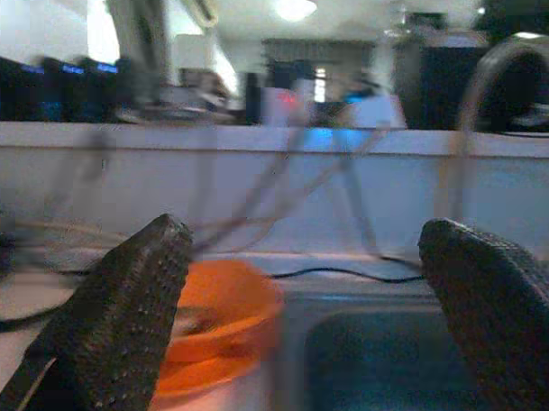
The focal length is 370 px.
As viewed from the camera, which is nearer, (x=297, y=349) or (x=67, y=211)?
(x=297, y=349)

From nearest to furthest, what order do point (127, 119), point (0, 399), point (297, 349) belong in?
point (0, 399) → point (297, 349) → point (127, 119)

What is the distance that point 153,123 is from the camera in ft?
1.659

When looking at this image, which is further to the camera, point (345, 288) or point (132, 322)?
point (345, 288)

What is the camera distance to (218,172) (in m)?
0.541

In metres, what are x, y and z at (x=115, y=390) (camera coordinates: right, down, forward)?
(-0.027, 0.031, 0.062)

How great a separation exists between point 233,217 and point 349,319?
0.724ft

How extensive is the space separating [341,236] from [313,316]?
14.7cm

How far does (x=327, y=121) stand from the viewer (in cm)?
52.2

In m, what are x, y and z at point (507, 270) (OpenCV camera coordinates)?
(0.045, 0.013, 0.071)

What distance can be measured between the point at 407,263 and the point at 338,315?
154mm

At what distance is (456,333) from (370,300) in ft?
1.486

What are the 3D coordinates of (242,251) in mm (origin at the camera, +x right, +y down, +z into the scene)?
(-50, 72, 577)

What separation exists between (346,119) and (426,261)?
440 mm

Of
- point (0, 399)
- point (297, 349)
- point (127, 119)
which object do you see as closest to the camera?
point (0, 399)

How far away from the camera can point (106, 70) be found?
586 millimetres

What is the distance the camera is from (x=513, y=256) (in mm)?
73

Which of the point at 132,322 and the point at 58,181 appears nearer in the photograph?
the point at 132,322

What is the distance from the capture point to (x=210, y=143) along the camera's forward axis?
53.3cm

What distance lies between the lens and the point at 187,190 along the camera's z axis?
1.801ft

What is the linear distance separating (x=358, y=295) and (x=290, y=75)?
348 millimetres

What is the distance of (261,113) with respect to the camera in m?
0.587

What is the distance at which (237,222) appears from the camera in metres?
0.553
